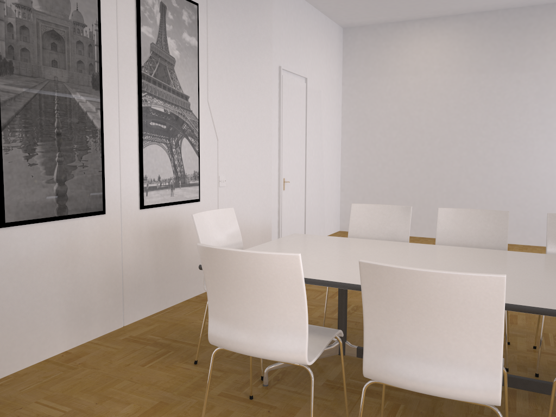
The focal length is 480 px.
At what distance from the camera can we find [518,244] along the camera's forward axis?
7.27 meters

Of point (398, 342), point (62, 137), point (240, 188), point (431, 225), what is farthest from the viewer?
point (431, 225)

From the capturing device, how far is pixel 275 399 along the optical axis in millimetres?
2565

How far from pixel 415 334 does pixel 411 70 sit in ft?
22.4

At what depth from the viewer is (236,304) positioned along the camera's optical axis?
6.59 feet

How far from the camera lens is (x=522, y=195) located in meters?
7.20

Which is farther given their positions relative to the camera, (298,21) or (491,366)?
(298,21)

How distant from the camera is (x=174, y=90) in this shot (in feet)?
13.3

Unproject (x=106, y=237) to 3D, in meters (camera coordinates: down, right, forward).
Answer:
(0.28, -1.24, 3.47)

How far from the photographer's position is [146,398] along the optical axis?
8.43 feet

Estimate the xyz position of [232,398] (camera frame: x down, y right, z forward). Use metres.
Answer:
(1.07, -0.25, 2.58)

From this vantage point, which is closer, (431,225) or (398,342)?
(398,342)

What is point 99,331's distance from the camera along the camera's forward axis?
3.45m

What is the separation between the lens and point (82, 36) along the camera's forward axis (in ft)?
10.4

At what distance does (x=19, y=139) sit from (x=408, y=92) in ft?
20.8

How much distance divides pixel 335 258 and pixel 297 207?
13.5ft

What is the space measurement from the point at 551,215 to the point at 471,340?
202 centimetres

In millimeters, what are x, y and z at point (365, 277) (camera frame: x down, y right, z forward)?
(280, 312, 1712)

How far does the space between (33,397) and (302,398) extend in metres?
1.44

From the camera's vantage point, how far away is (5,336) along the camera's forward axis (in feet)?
9.21

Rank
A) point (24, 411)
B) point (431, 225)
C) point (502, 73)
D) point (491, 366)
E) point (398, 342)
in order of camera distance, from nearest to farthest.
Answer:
1. point (491, 366)
2. point (398, 342)
3. point (24, 411)
4. point (502, 73)
5. point (431, 225)

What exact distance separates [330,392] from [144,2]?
3065mm

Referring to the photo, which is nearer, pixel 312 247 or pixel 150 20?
pixel 312 247
